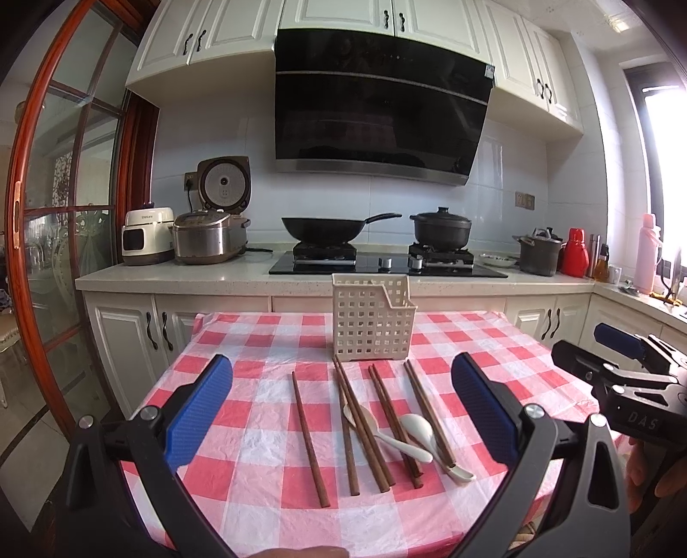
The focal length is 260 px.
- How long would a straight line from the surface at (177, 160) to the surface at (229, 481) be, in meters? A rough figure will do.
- approx. 1.42 m
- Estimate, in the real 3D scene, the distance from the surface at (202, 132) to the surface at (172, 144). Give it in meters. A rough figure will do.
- approx. 0.18 m
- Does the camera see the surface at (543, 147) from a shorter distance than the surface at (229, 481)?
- no
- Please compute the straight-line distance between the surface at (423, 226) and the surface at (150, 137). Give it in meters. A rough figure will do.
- approx. 1.45 m
